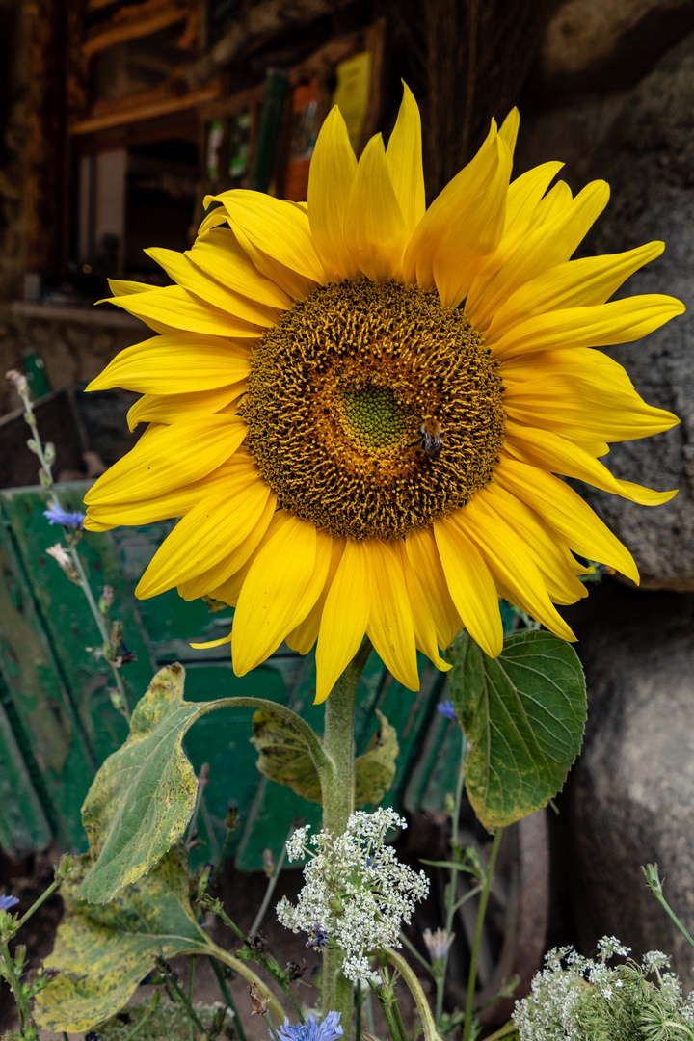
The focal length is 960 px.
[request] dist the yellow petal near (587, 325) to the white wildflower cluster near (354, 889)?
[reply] 19.6 cm
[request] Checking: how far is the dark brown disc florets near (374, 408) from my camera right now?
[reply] 34.0 cm
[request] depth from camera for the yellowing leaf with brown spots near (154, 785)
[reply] 33.6 cm
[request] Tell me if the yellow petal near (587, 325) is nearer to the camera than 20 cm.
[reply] nope
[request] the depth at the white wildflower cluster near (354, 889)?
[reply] 31.0 cm
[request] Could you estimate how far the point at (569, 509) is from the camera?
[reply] 32.2 cm
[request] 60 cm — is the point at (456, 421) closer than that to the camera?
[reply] yep
